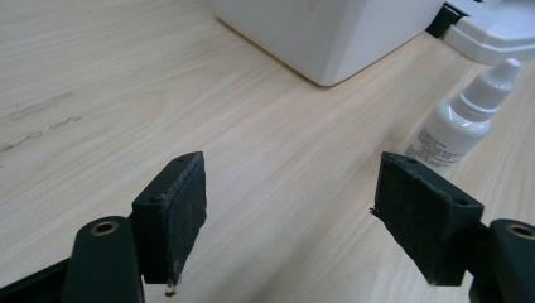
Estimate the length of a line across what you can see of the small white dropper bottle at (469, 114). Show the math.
True span ~ 2.6 cm
Edge pixels: (452, 97), (488, 133)
Span in pixels = sqrt((488 - 452)**2 + (133 - 97)**2) = 51 px
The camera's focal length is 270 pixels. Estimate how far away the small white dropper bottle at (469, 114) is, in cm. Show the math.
Distance = focal length * true span / span in pixels = 270 * 2.6 / 51 = 13.8 cm
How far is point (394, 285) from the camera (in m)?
0.139
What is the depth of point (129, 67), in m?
0.221
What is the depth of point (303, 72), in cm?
23.2
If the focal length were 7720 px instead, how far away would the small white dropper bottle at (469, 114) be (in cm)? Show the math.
Distance = focal length * true span / span in pixels = 7720 * 2.6 / 51 = 393.6 cm
